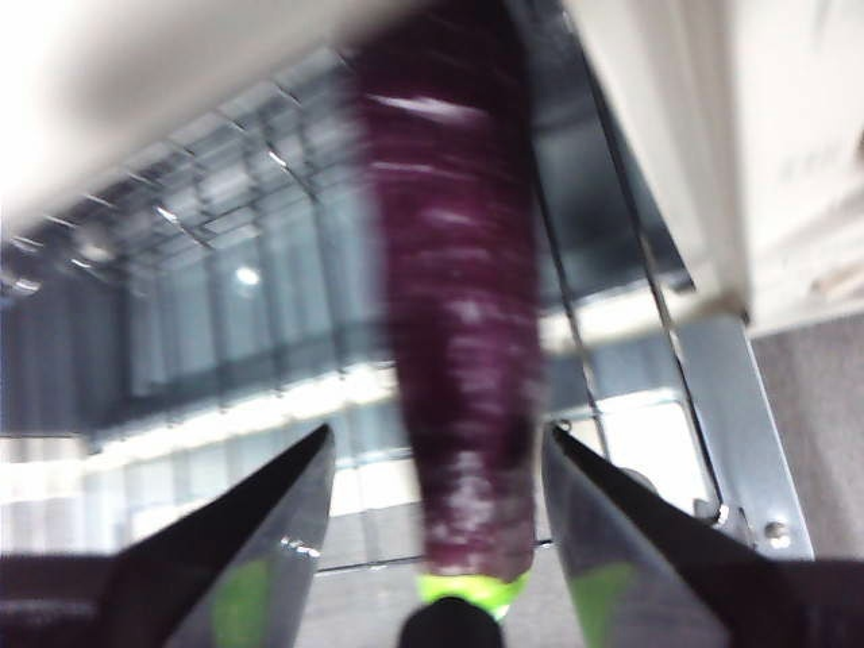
What left-right and up-down translation of the end effector aligns it with the dark purple eggplant @ (451, 339), leaving depth alone?
[A] 0.2 cm right, 2.5 cm down
[B] 0.2 cm right, 2.5 cm up
[B] 0.2 cm right, 2.5 cm up
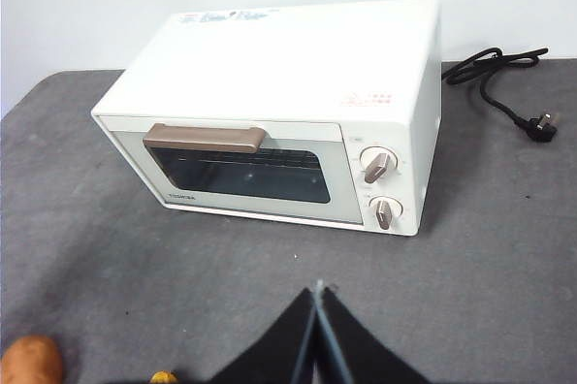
What left-right and up-down translation of the end effector aligns it with the oven, leaving depth alone?
[A] 3.4 cm right, 1.5 cm up
[B] 3.4 cm left, 1.5 cm up
[B] 3.4 cm left, 1.5 cm up
